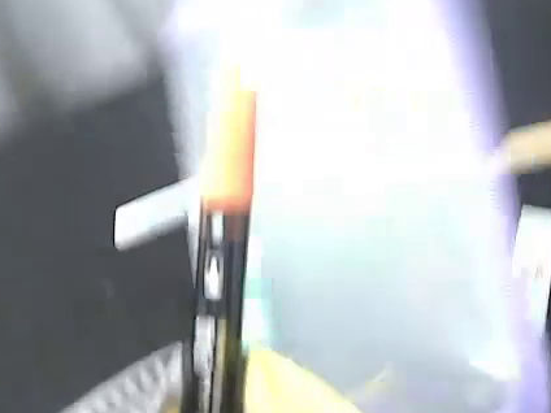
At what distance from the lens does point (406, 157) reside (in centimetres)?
33.8

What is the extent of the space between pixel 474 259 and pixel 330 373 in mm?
89

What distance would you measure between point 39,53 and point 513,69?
0.439 metres

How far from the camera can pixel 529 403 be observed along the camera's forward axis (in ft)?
0.810

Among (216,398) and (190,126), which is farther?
(190,126)

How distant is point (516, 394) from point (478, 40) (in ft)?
0.750

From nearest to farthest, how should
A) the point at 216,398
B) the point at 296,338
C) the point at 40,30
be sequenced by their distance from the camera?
the point at 216,398 → the point at 296,338 → the point at 40,30

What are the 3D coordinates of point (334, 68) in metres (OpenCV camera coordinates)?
(0.039, -0.092, 0.397)

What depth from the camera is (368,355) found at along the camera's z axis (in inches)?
10.66

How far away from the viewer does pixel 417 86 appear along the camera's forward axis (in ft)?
1.221

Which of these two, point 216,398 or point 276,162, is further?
point 276,162

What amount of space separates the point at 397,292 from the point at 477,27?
0.665 feet

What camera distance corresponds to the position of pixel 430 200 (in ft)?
1.039

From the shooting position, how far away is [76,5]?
0.586m

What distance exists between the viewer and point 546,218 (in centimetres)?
29.6

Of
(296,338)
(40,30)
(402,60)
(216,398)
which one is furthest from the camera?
(40,30)

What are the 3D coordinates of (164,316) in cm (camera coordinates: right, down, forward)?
(-5.7, 5.7, 30.1)

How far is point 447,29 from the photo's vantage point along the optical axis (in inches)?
15.77

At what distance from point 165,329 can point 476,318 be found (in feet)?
0.482

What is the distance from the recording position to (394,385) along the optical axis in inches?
10.25

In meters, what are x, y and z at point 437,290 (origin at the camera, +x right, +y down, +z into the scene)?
(0.075, 0.039, 0.284)

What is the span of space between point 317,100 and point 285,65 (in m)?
0.045

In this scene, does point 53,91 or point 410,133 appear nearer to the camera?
point 410,133
